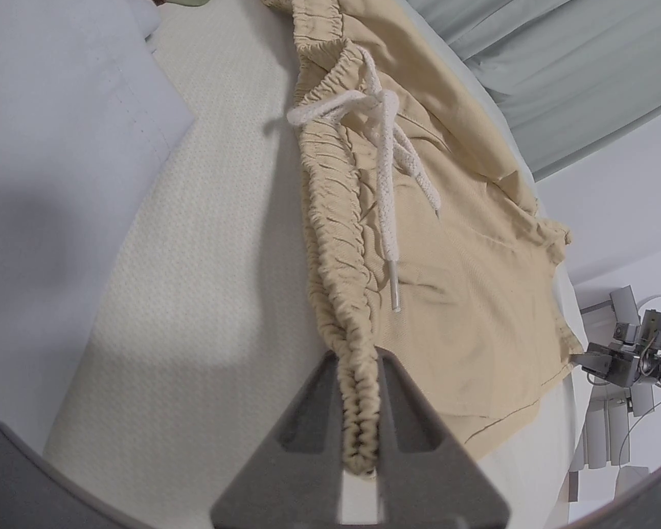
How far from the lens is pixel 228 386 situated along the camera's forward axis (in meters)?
0.076

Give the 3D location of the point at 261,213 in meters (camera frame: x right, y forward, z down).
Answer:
(-0.026, 0.099, -0.019)

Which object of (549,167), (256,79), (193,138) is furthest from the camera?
(549,167)

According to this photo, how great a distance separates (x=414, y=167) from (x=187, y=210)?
11.4cm

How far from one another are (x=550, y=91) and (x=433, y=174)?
1.633m

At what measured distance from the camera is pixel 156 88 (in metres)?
0.065

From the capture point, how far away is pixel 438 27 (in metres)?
0.814

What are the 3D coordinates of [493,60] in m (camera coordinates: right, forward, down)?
(0.788, 0.890, -0.961)

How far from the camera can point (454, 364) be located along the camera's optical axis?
138mm

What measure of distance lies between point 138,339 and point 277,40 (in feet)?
0.572

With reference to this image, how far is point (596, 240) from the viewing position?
4.577 feet

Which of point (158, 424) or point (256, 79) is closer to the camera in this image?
point (158, 424)

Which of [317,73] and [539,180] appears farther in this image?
[539,180]

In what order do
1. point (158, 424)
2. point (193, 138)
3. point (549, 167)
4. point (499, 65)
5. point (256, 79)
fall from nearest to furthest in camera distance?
point (158, 424), point (193, 138), point (256, 79), point (499, 65), point (549, 167)

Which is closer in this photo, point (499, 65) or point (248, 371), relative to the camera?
point (248, 371)

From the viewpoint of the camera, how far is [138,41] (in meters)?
0.053

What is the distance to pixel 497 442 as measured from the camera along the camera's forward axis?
14.9cm

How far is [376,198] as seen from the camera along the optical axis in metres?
0.110

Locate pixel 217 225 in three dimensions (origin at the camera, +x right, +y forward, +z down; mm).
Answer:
(-39, 87, -12)

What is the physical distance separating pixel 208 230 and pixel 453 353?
137 millimetres

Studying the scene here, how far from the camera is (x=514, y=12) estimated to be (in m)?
0.632

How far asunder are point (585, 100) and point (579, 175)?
636mm

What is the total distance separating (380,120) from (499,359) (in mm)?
184
